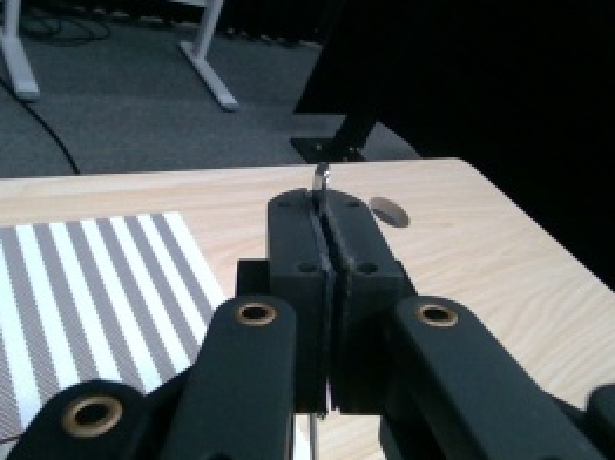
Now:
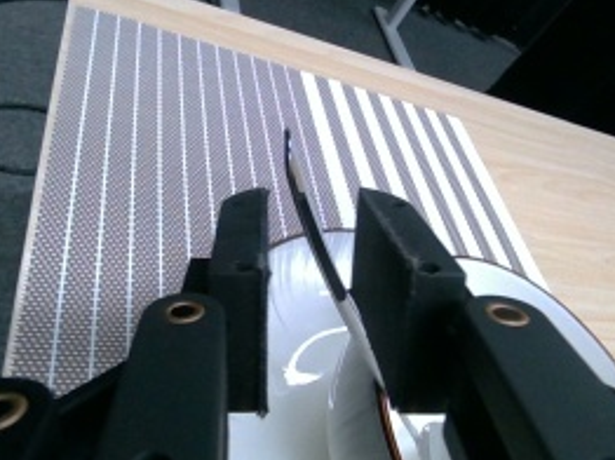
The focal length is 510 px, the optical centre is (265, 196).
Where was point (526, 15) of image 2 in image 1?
[322, 17]
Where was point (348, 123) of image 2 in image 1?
[37, 272]
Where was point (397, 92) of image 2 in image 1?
[106, 208]
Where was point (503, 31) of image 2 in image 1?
[307, 36]
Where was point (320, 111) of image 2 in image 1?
[1, 271]
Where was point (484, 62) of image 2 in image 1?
[297, 67]
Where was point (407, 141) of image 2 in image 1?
[112, 265]
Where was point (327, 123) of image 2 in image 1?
[9, 283]
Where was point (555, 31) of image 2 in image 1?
[336, 37]
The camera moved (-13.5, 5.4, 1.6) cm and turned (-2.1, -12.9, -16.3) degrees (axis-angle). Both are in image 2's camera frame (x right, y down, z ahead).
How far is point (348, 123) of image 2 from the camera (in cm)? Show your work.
Same point in image 1: (37, 272)
Lens distortion: small
Without the rotation = (37, 272) rotated by (2.1, 12.9, 16.3) degrees = (155, 202)
Disparity in x = 155 − 348 = -193 px
Pixels from centre = 155 − 265 = -110 px
Depth = (focal length × move right − pixels from centre × move ahead) / disparity = (510 × (-13.5) − (-110) × 1.6) / (-193) = (-6885 − (-176)) / (-193) = -6709 / (-193) = 34.8 cm
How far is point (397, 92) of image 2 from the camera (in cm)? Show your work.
Same point in image 1: (106, 208)
Lens distortion: small
Without the rotation = (106, 208) rotated by (2.1, 12.9, 16.3) degrees = (230, 162)
Disparity in x = 230 − 397 = -167 px
Pixels from centre = 230 − 265 = -35 px
Depth = (focal length × move right − pixels from centre × move ahead) / disparity = (510 × (-13.5) − (-35) × 1.6) / (-167) = (-6885 − (-56)) / (-167) = -6829 / (-167) = 40.9 cm
